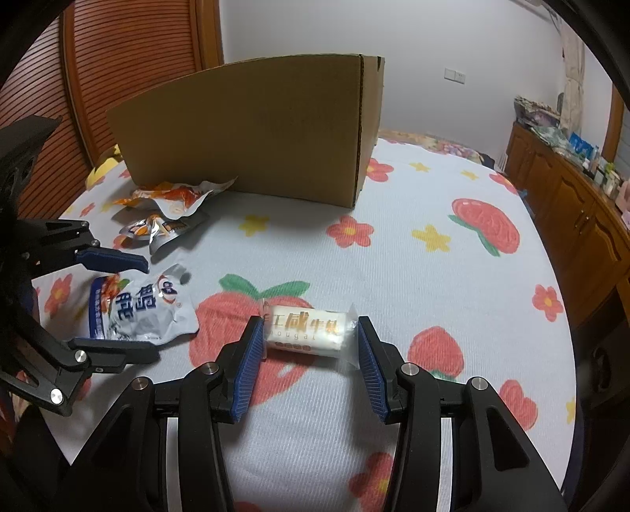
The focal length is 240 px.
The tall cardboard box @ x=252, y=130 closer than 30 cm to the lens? yes
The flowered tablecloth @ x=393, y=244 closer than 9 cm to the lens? no
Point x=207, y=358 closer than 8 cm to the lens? no
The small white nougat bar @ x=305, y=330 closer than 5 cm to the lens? no
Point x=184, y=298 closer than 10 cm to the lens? no
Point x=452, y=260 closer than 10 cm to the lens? no
